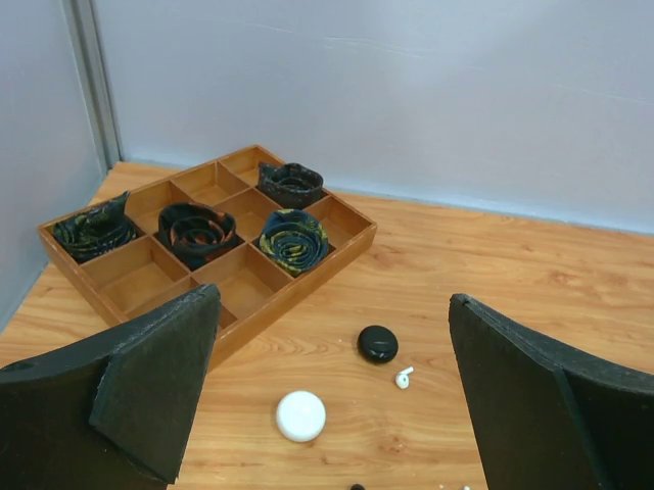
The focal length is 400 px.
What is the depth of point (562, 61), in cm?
59.8
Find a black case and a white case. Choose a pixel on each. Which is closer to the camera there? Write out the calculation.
Black case: pixel (377, 343), depth ≈ 46.8 cm
White case: pixel (301, 415), depth ≈ 38.9 cm
Comparison: 38.9 < 46.8
Answer: white case
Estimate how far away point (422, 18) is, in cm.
55.4
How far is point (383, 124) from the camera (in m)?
0.662
